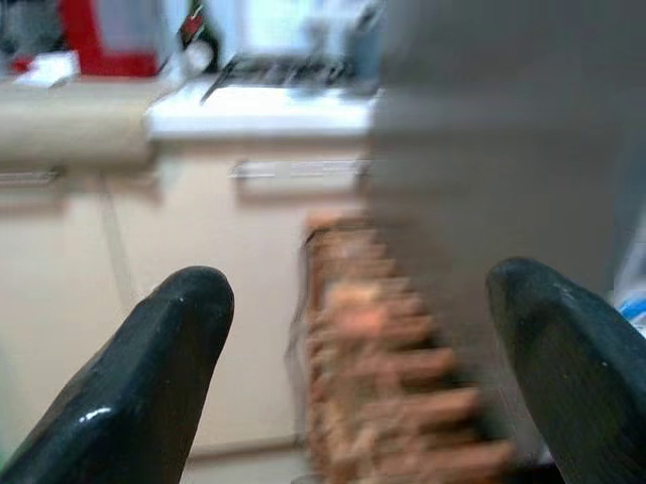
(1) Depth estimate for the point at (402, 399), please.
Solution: 0.328 meters
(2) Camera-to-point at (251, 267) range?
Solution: 0.667 meters
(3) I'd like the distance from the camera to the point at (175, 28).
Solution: 0.926 meters
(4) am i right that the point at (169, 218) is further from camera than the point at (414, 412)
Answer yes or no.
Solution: Yes
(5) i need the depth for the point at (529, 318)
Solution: 0.082 meters
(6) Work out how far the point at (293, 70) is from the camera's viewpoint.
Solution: 0.786 meters
